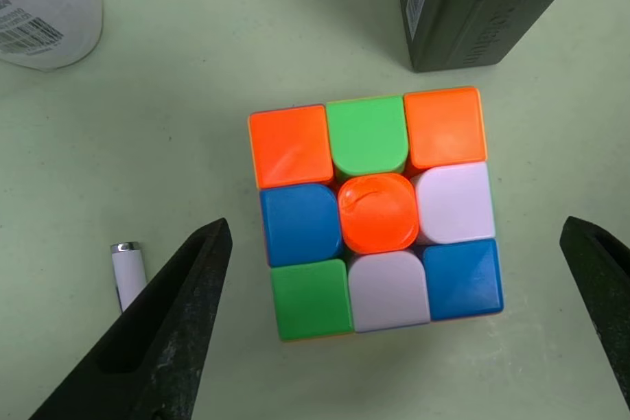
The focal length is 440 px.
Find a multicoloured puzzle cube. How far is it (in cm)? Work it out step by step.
Pixel: (378, 210)
Opposite edges: (362, 98), (392, 326)
Size in pixels = sqrt((392 - 362)^2 + (326 - 98)^2) = 230 px
True size ≈ 5.2 cm
Distance = focal length * true size / size in pixels = 440 * 5.2 / 230 = 9.9 cm
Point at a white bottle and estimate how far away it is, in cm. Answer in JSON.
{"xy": [22, 31], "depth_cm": 12.8}
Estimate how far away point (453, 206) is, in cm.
10.1
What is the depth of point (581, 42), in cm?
16.0
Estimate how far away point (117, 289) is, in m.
0.154
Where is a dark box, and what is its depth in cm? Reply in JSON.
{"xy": [467, 31], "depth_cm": 12.8}
